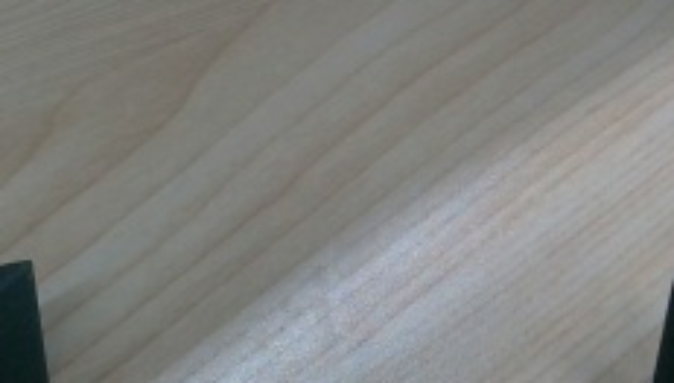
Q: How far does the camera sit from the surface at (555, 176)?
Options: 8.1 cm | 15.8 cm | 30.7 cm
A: 15.8 cm
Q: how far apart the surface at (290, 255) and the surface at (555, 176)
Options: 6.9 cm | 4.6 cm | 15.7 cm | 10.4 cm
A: 6.9 cm
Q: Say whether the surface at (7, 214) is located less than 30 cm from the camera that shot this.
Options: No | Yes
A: Yes
